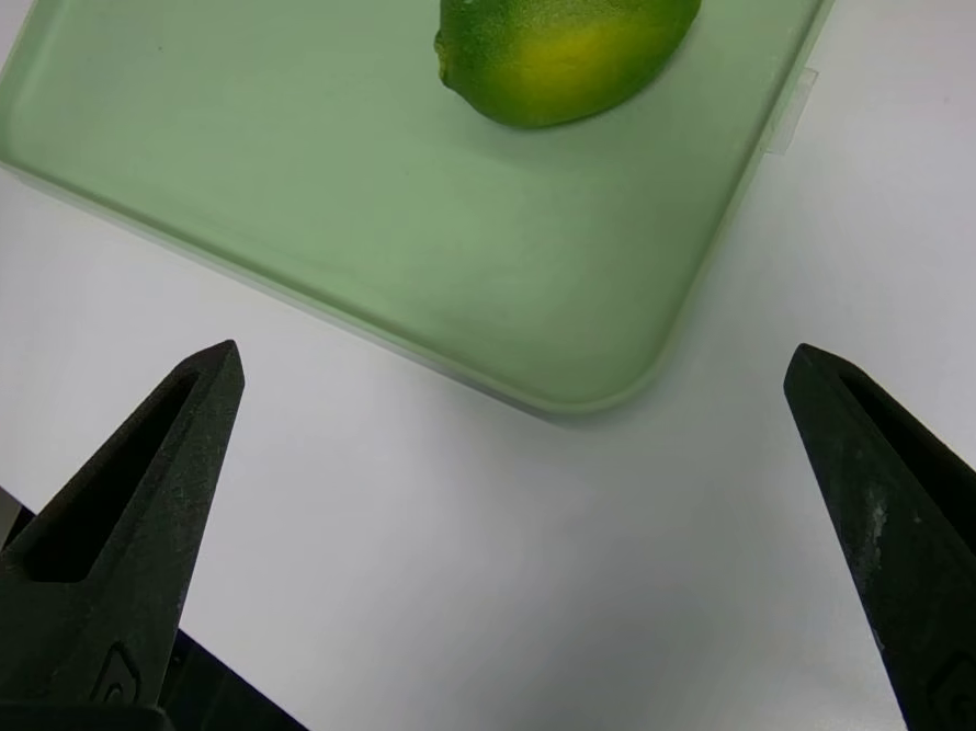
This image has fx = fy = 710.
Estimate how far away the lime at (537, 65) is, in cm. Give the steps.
Actual span ≈ 7.2 cm
Opposite edges: (439, 65), (664, 65)
Span in the image = 664 - 439 = 225 px
Distance = focal length × actual span / span in the image = 710 × 7.2 / 225 = 22.7 cm
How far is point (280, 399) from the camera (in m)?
0.29
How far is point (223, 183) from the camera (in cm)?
31.9
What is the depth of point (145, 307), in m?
0.33
